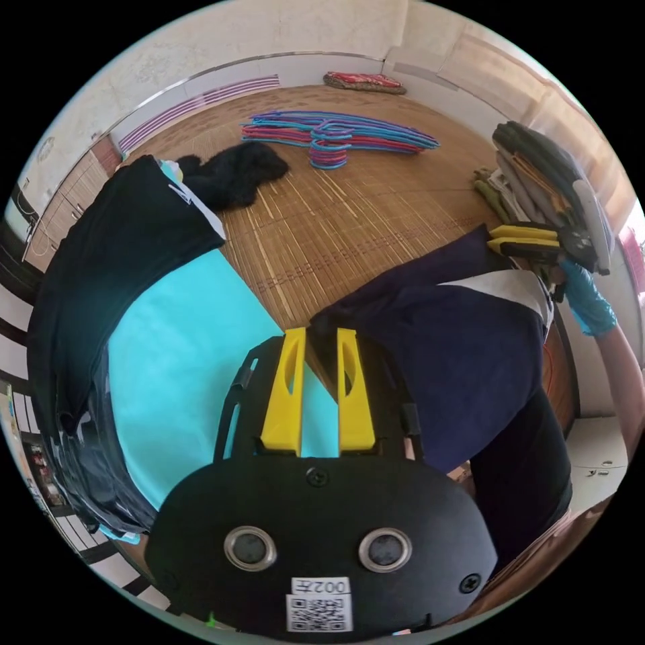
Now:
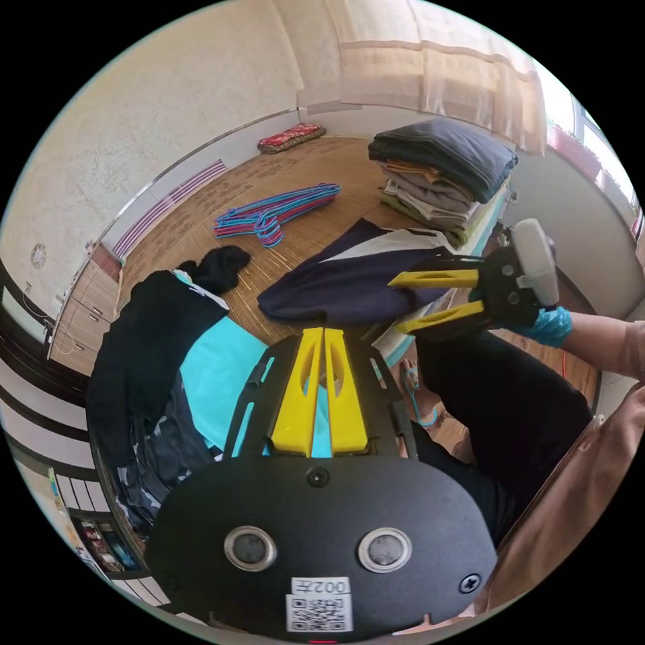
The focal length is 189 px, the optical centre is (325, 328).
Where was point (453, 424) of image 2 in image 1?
hidden
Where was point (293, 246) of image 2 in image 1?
[360, 181]
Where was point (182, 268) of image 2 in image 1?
[177, 161]
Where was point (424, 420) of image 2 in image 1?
hidden
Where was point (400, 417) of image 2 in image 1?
on the gripper
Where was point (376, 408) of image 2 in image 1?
on the gripper
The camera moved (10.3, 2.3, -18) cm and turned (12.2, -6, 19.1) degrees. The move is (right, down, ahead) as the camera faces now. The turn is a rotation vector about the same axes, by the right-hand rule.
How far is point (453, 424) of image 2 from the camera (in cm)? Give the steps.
Match in image 1: hidden, so can't triangulate
Estimated depth ≈ 69.3 cm
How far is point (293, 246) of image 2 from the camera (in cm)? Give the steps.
Match in image 1: (360, 181)
Lens distortion: too large to triangulate
Estimated depth ≈ 50.3 cm
